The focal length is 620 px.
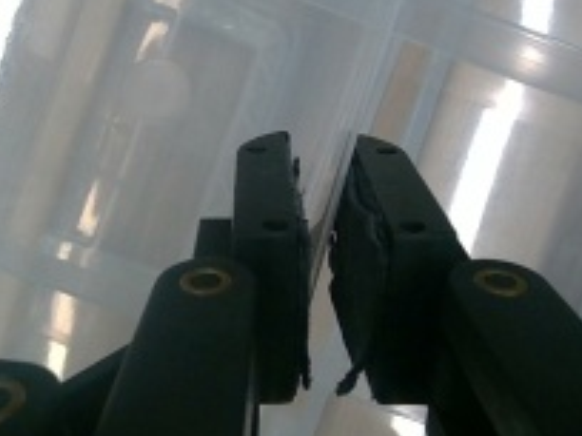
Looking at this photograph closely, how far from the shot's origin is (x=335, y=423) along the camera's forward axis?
0.265 metres

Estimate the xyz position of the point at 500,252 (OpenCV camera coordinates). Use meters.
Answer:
(0.088, 0.014, 0.265)

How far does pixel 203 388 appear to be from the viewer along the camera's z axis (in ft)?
0.196

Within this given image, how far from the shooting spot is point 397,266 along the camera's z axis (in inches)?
3.13

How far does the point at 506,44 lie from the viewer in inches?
10.35

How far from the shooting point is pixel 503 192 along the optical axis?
265 millimetres

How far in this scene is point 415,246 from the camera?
0.080 meters

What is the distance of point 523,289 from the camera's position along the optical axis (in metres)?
0.075

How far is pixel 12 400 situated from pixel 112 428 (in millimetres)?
12

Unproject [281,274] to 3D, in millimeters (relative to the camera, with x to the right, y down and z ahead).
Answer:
(-1, 8, 85)

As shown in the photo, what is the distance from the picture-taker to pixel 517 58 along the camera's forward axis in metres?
0.263

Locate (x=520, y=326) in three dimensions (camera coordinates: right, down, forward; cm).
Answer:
(2.4, 1.2, 6.7)

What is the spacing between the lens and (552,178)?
0.266 m
